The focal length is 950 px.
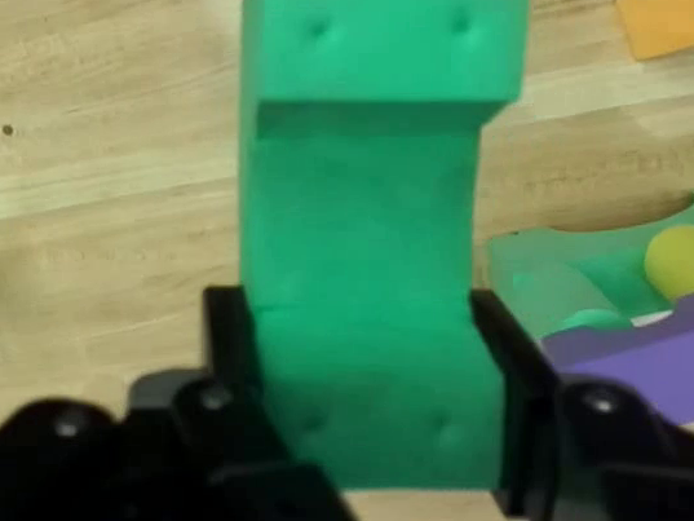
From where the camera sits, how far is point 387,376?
14.7 centimetres

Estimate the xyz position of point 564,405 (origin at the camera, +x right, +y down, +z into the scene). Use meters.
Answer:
(0.028, 0.019, 0.134)

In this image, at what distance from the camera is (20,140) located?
54.6 centimetres

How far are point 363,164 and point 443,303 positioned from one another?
1.05 inches

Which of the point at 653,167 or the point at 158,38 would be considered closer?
the point at 158,38

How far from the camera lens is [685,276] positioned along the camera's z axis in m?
0.452

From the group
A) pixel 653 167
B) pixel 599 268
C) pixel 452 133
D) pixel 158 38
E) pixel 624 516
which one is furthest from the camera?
pixel 653 167

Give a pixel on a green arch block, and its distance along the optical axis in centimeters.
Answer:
(375, 198), 15.4 centimeters

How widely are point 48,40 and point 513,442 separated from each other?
0.460 metres

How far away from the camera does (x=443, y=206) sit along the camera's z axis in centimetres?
15.7

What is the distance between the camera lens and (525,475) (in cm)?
14.4

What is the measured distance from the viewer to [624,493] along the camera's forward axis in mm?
105

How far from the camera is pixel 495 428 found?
0.150 metres

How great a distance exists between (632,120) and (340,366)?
0.454 m

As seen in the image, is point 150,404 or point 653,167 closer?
point 150,404

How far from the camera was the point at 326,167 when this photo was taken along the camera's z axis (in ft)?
0.496

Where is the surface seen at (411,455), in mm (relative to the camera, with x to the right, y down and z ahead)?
(9, 29, 147)

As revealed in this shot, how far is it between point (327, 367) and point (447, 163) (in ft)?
0.126
